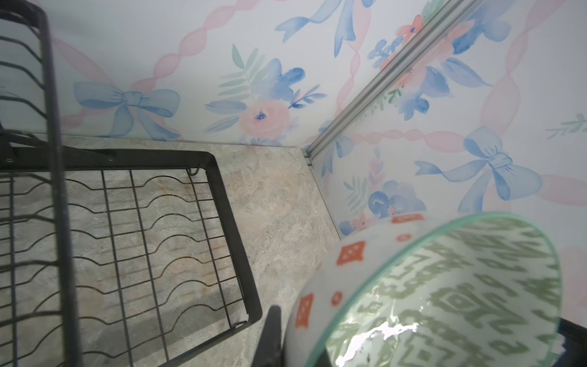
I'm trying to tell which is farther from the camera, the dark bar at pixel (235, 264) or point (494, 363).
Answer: The dark bar at pixel (235, 264)
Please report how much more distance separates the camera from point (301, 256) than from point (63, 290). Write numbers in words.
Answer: Forty-one centimetres
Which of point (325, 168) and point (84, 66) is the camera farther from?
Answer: Point (325, 168)
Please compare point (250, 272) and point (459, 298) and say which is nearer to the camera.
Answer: Point (459, 298)
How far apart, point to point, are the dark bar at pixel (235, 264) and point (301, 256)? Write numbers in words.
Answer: Eighteen centimetres
